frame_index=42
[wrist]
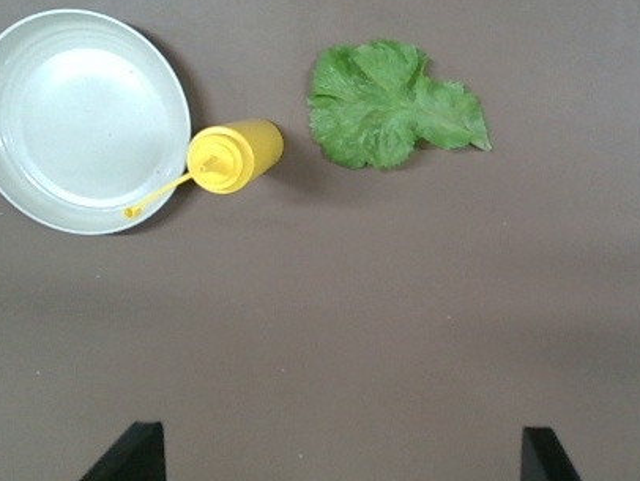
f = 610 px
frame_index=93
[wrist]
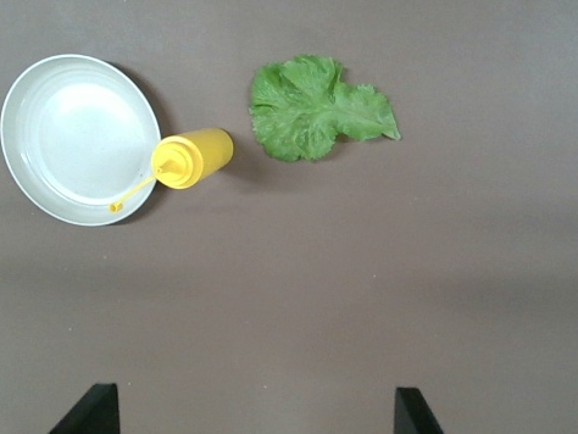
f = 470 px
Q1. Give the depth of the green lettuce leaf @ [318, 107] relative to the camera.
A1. 519 millimetres.

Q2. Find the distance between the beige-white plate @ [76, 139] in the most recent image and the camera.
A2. The depth is 569 millimetres.

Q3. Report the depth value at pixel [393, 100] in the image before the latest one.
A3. Close to 533 millimetres.

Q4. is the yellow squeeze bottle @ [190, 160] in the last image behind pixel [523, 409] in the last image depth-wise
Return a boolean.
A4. False

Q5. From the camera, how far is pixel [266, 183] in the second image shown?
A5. Approximately 561 millimetres.

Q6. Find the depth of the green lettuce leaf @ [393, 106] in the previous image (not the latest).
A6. Close to 534 millimetres.

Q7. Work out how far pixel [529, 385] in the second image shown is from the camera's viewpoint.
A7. 581 millimetres or so.

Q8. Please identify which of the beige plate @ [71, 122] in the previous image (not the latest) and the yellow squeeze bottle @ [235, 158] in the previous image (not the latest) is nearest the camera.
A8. The yellow squeeze bottle is closer.

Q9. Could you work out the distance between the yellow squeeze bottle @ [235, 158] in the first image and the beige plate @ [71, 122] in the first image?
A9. Best guess: 235 millimetres.

